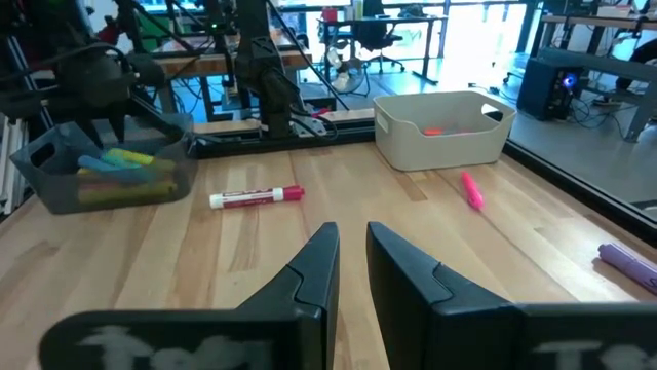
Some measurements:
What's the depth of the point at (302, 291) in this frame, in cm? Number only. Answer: 6.3
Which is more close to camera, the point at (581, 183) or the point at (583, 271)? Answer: point at (583, 271)
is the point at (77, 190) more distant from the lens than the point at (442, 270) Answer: yes
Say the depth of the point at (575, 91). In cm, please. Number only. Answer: 295.9
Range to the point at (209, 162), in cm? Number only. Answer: 55.4
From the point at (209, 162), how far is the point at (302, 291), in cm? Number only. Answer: 52.8
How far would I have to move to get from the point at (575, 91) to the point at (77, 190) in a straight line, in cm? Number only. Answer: 368.7
